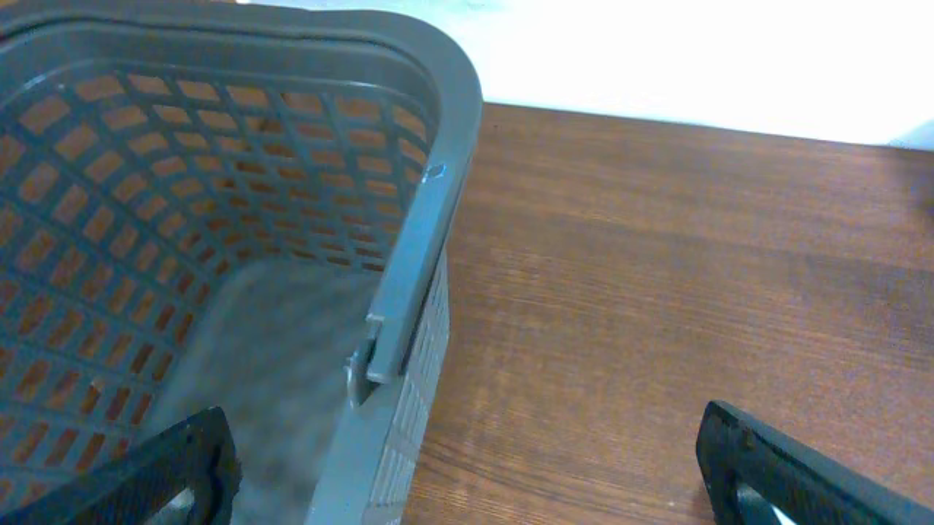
distance from fingertips to the grey lattice plastic basket at (218, 220) - 16.1 in
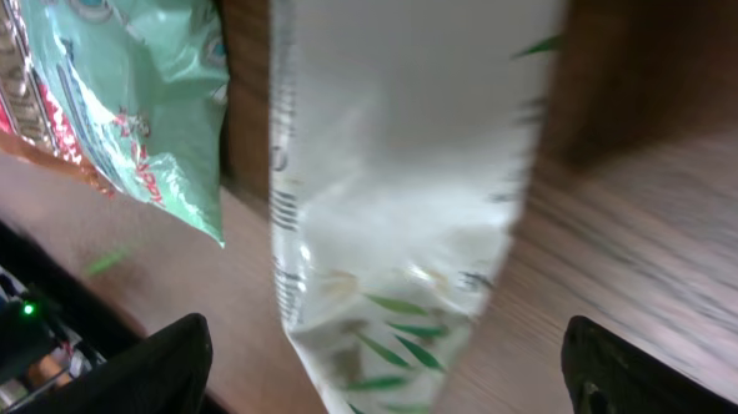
distance from fingertips to the white pouch at (401, 152) - 2.2 in
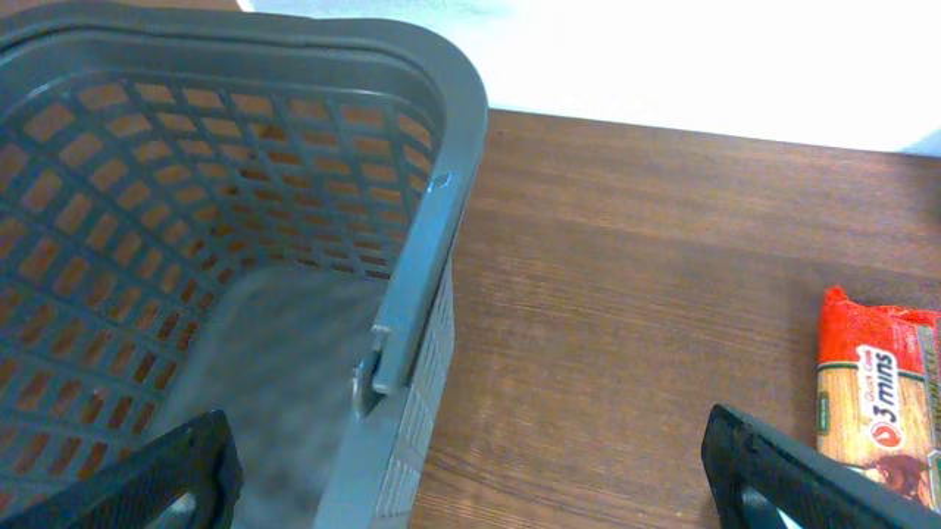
distance from fingertips to the basket at (441, 222) - 3.8 in
